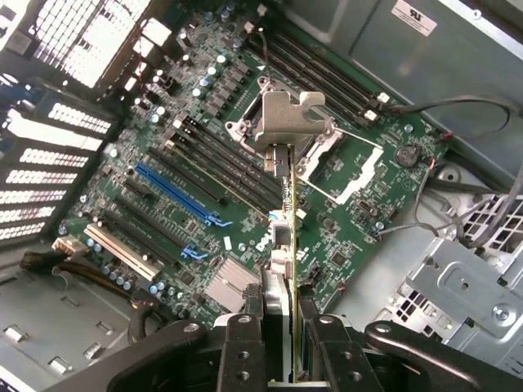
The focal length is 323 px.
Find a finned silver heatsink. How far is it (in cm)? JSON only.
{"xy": [228, 287], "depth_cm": 32.6}
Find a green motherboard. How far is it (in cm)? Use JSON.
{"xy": [187, 155], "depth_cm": 31.0}
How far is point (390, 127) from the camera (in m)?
0.321
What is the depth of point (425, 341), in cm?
9.4
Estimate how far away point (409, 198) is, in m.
0.324
